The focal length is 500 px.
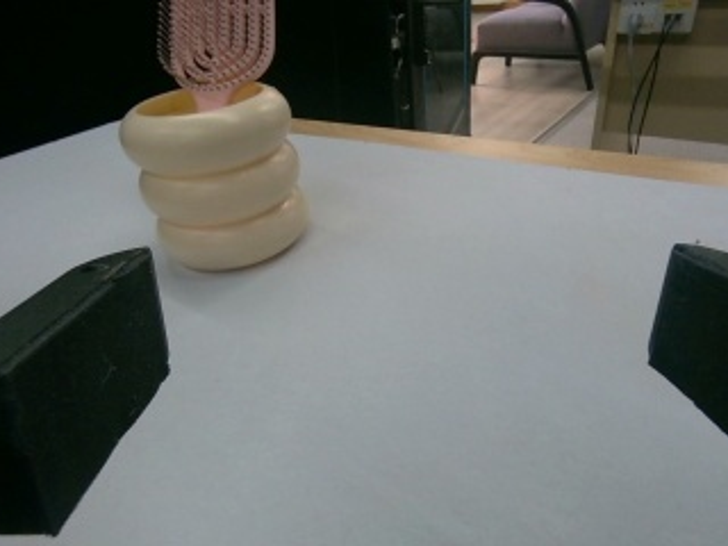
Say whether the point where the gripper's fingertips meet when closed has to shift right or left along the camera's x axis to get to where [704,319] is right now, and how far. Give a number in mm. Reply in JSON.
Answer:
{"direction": "right", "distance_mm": 43}

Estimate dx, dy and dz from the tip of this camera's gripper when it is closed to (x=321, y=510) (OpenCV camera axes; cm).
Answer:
(-2.5, 7.7, 6.1)

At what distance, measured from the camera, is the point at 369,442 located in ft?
0.64

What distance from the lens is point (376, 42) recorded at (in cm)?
151.8

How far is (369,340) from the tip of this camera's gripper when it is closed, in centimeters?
13.7

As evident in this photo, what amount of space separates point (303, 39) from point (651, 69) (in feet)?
3.03

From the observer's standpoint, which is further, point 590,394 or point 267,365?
point 267,365

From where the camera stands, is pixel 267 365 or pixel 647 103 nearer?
pixel 267 365

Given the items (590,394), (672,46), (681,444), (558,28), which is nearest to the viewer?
(681,444)

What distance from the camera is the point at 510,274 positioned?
280mm

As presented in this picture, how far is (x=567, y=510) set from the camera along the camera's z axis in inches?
6.35

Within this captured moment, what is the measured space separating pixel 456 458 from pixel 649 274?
0.522ft

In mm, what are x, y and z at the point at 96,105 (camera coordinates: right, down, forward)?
(-434, -272, 806)

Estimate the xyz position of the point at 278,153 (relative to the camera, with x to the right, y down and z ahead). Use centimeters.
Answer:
(-5.3, -7.4, 30.8)

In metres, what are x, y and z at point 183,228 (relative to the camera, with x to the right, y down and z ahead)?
(-0.112, -0.027, 0.307)

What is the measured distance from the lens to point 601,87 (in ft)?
4.55

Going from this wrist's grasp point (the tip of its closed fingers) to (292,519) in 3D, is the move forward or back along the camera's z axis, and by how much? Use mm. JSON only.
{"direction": "forward", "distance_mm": 60}

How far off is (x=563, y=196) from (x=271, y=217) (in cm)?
20.5

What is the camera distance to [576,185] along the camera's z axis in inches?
14.36

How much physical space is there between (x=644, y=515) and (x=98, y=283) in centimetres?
17.1

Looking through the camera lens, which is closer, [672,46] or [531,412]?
[531,412]

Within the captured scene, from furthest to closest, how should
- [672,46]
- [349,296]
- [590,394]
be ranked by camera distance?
[672,46], [349,296], [590,394]

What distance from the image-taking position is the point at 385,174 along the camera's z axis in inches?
16.85

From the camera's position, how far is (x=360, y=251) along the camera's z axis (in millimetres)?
323

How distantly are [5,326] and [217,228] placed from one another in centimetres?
24.4

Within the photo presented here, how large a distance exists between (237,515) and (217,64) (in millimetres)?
272

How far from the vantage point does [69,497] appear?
0.07m
